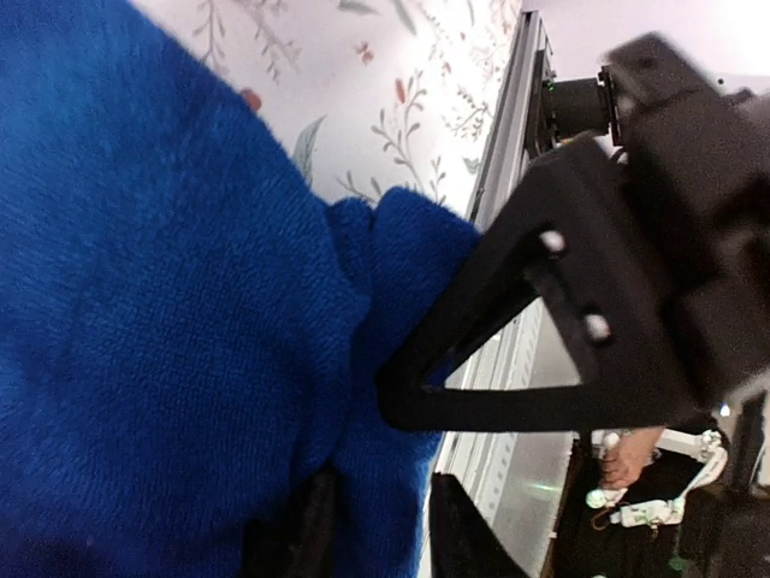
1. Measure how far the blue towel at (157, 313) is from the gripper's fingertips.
6.8 centimeters
